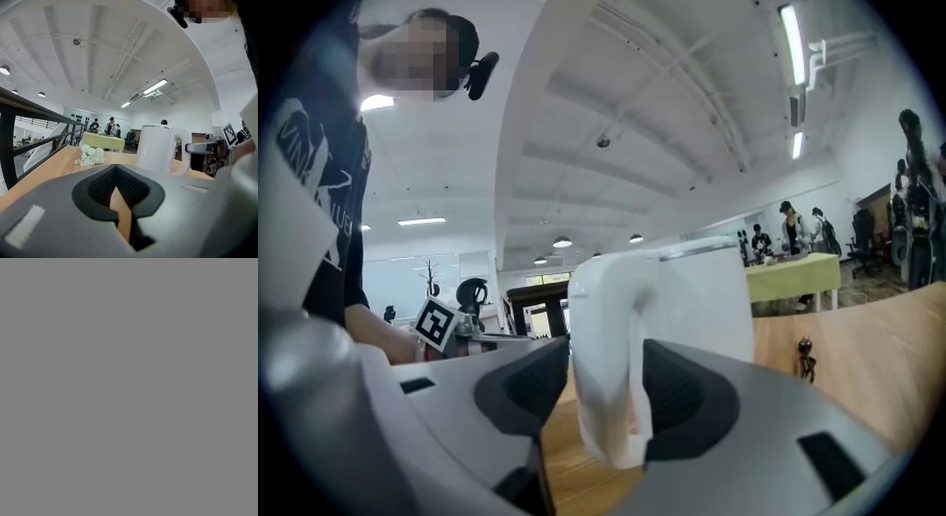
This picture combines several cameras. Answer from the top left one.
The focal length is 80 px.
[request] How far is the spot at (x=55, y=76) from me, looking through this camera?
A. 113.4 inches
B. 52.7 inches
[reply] A
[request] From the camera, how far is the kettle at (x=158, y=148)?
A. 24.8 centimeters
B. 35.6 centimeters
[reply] A
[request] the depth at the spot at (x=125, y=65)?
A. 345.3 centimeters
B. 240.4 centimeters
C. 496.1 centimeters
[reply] B
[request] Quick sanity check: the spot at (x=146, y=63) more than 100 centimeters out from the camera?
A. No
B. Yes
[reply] B
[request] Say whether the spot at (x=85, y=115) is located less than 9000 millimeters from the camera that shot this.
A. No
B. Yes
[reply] B
